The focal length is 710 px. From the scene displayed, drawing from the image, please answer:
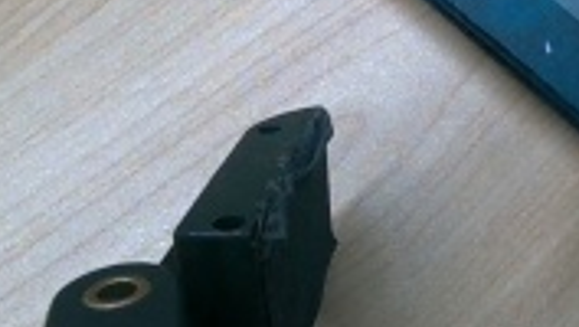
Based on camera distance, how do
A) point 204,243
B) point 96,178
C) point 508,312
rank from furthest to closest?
point 96,178, point 508,312, point 204,243

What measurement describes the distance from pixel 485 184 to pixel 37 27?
0.084 meters

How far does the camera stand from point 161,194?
0.121 meters

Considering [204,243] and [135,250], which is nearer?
[204,243]

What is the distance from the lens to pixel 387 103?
120 millimetres

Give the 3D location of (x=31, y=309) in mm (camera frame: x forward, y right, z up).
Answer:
(118, -38, -22)

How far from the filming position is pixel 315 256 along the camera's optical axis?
93mm

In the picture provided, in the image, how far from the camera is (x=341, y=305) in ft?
0.354

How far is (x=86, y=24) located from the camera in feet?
0.449

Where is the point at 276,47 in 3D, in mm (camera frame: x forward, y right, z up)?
(128, -2, 20)

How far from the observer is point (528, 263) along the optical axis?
104 millimetres

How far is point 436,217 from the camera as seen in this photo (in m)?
0.110

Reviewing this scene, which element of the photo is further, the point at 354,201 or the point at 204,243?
the point at 354,201

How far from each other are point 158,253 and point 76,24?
0.153 feet

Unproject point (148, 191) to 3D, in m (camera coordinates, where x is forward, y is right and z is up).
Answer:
(0.121, -0.022, -0.005)

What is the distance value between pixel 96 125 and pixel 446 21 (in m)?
0.062

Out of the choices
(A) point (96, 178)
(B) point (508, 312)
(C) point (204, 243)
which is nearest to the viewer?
(C) point (204, 243)

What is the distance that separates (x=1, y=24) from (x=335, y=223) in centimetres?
7.1

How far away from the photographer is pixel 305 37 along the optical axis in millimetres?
127

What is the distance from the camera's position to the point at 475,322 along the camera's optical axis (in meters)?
0.102

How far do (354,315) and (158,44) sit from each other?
0.060 meters

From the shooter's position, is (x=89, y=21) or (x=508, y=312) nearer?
(x=508, y=312)

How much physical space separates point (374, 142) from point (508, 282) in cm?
3.2
